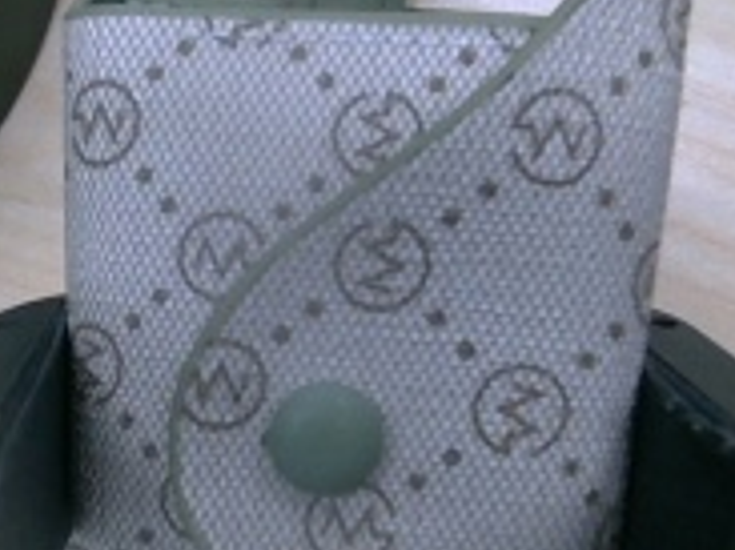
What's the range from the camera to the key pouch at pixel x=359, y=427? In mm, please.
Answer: That's 75 mm.
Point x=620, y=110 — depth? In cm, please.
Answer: Its depth is about 7.5 cm.
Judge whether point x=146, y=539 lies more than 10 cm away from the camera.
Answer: no
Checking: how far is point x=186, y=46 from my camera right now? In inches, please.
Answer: Looks like 2.9 in.
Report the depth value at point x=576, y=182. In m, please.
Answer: Maybe 0.075 m.
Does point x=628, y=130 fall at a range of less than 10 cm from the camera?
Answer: yes
